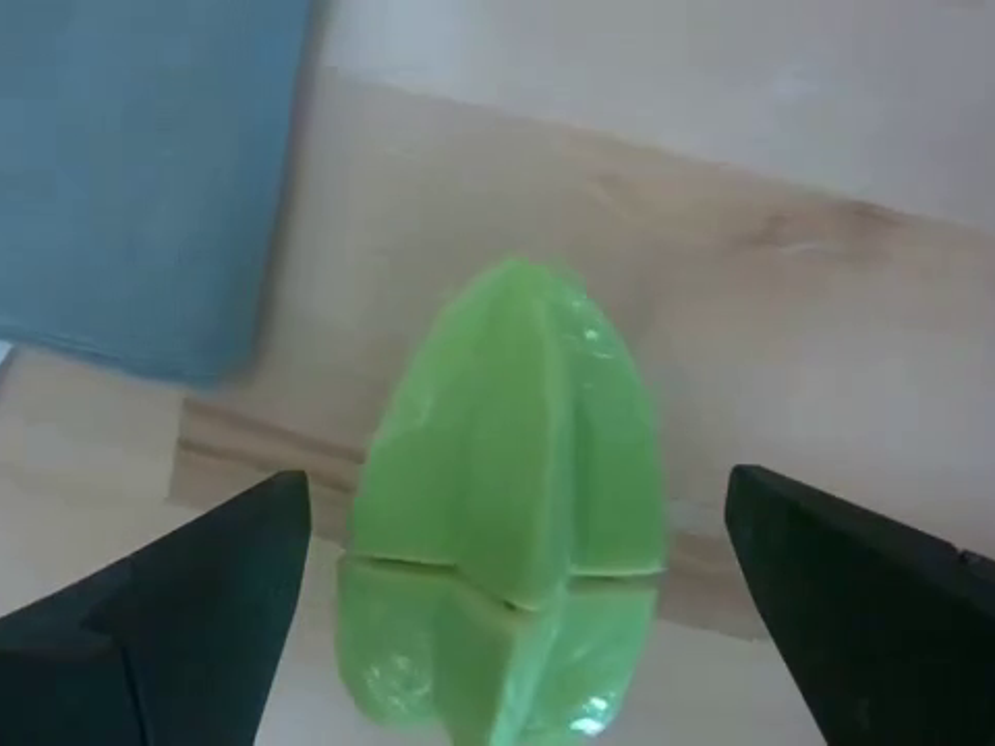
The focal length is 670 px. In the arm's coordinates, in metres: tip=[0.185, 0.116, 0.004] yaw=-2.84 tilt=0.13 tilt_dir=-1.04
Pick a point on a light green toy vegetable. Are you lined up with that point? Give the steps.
Light green toy vegetable: at (502, 562)
Spot straight below the gripper: (523, 490)
Gap right in the picture ≈ -0.003 m
Gap up in the picture ≈ -0.004 m
Picture right, in the arm's axes = (cos(yaw), sin(yaw)) = (cos(-2.84), sin(-2.84)) = (-0.955, -0.297)
Picture up, in the arm's axes = (-sin(yaw), cos(yaw)) = (0.297, -0.955)
Move = gap right · picture right + gap up · picture up = -0.003 · (-0.955, -0.297) + (-0.004) · (0.297, -0.955) = (0.002, 0.005) m
New position = tip + move = (0.185, 0.116) + (0.002, 0.005) = (0.187, 0.121) m
Length of the move = √(0.002² + 0.005²) = 0.005 m
Lined up (within 0.02 m)? 0.005 < 0.02, so yes
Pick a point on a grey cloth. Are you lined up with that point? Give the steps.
Grey cloth: at (42, 137)
Spot straight below the gripper: (523, 490)
Gap right in the picture ≈ -0.077 m
Gap up in the picture ≈ 0.055 m
Picture right, in the arm's axes = (cos(yaw), sin(yaw)) = (cos(-2.84), sin(-2.84)) = (-0.955, -0.297)
Picture up, in the arm's axes = (-sin(yaw), cos(yaw)) = (0.297, -0.955)
Move = gap right · picture right + gap up · picture up = -0.077 · (-0.955, -0.297) + 0.055 · (0.297, -0.955) = (0.090, -0.030) m
New position = tip + move = (0.185, 0.116) + (0.090, -0.030) = (0.275, 0.086) m
Length of the move = √(0.090² + (-0.030)²) = 0.095 m
Lined up (within 0.02 m)? 0.095 ≥ 0.02, so no
